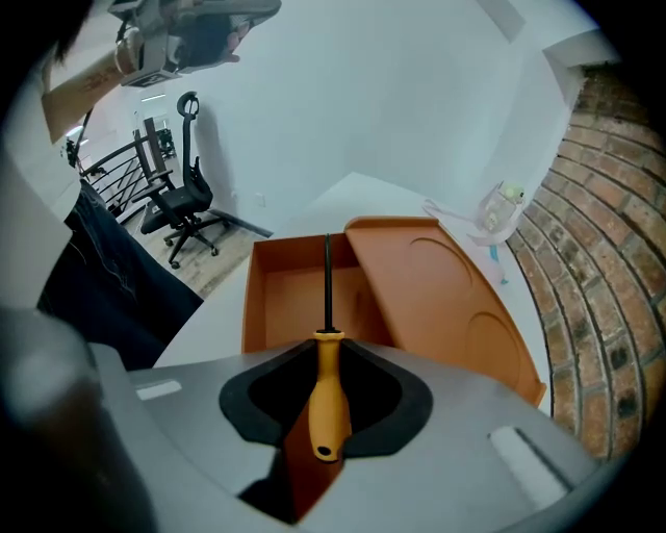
Work out how far pixel column 300, row 185 is from the camera's viewpoint. Use centimetres.
=> around 81.0 centimeters
Work out how far pixel column 296, row 312 is from the camera's viewpoint. Use centimetres.
=> around 16.9 centimeters
Work out how far pixel column 351, row 226 is from the camera's viewpoint. Use centimetres.
=> around 16.8 centimeters
Work out how far pixel column 247, row 132 is from the camera's viewpoint. Use centimetres.
=> around 69.1 centimeters
Work out how far pixel column 213, row 314 is from the camera's viewpoint. Use centimetres.
=> around 15.6 centimeters
Work out how far pixel column 209, row 252 is from the camera's viewpoint. Use centimetres.
=> around 105.9 centimeters
I'd like the distance from the camera to pixel column 275, row 289. Use centimetres.
=> around 18.5 centimeters
